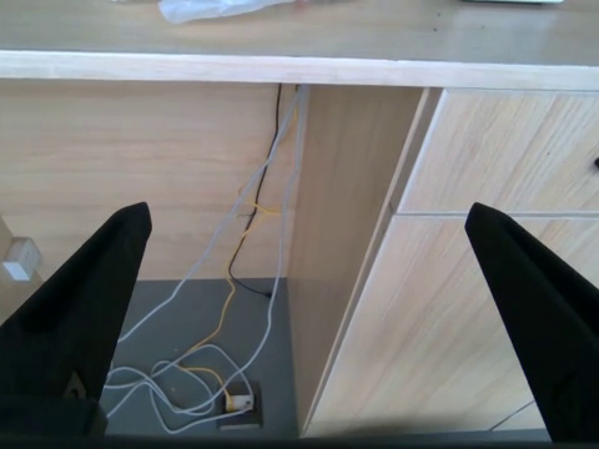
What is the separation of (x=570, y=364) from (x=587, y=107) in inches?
11.56

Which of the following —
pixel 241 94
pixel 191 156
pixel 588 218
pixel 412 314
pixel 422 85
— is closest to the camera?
pixel 422 85

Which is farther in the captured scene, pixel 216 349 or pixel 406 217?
pixel 216 349

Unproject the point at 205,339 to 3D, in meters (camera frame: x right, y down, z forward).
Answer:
(-0.259, 0.318, 1.103)

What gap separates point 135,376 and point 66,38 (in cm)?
98.1

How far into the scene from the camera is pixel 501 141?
0.325 m

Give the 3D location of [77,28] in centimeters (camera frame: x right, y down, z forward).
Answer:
(-14.3, -12.7, 25.7)

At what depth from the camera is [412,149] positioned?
328 millimetres

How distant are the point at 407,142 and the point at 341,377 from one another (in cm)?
45.0

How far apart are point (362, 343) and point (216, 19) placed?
0.456 metres

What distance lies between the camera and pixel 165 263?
3.814ft

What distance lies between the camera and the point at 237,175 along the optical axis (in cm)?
93.6

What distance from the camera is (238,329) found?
44.45 inches

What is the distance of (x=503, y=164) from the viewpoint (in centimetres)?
34.7

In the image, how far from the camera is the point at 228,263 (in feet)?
3.864

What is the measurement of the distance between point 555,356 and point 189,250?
1098mm

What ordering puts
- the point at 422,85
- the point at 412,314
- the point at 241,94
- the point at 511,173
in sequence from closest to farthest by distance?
the point at 422,85 < the point at 511,173 < the point at 412,314 < the point at 241,94

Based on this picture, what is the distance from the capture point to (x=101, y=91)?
767 millimetres

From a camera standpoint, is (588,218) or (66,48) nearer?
(66,48)

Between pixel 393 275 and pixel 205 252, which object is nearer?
pixel 393 275

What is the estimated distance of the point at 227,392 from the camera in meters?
1.029

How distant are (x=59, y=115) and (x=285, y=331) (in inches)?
30.09

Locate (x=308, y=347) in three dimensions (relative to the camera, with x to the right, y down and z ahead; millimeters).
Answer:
(18, 251, 829)
